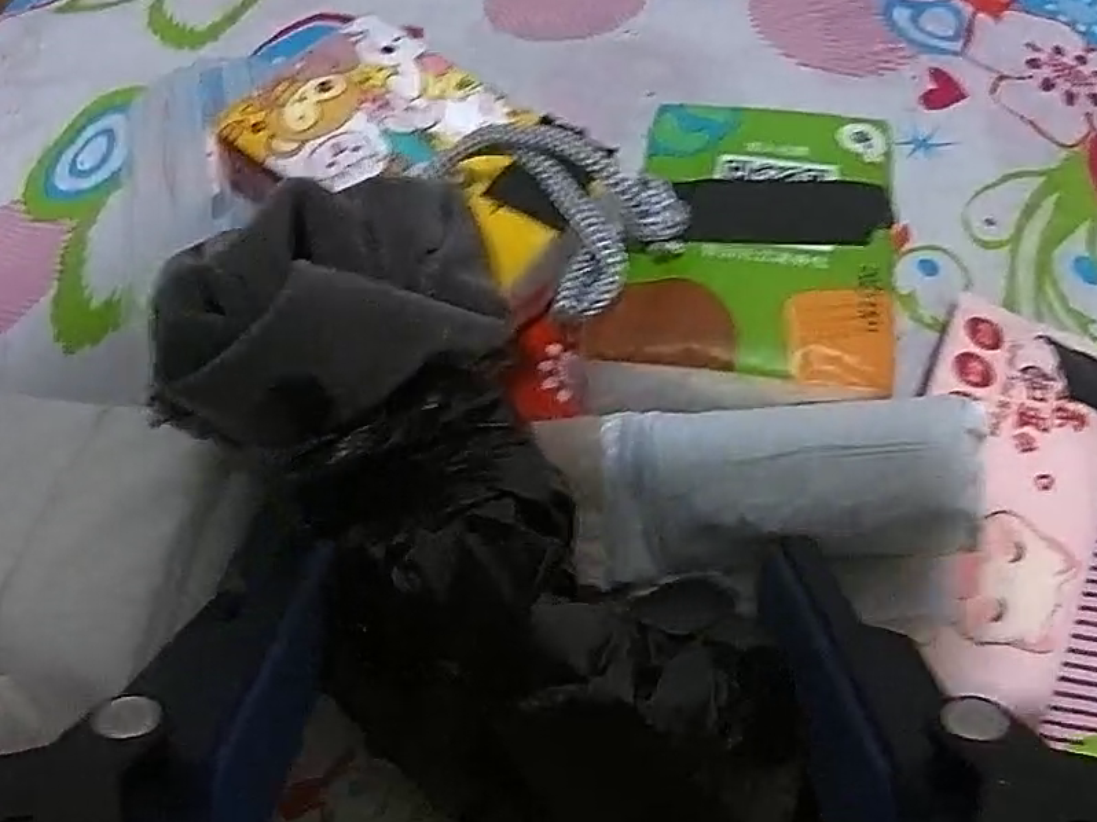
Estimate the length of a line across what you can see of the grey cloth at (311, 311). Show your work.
Actual span ≈ 3.2 cm
Opposite edges: (259, 210), (366, 415)
Span in the image = √((366 − 259)² + (415 − 210)²) = 231 px
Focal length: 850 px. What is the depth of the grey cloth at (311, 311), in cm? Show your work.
Depth = focal length × actual span ÷ span in the image = 850 × 3.2 ÷ 231 = 11.8 cm
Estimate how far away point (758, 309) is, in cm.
14.1
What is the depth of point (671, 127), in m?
0.175
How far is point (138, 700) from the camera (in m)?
0.073
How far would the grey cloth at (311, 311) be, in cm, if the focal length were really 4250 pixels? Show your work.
Depth = focal length × actual span ÷ span in the image = 4250 × 3.2 ÷ 231 = 58.9 cm
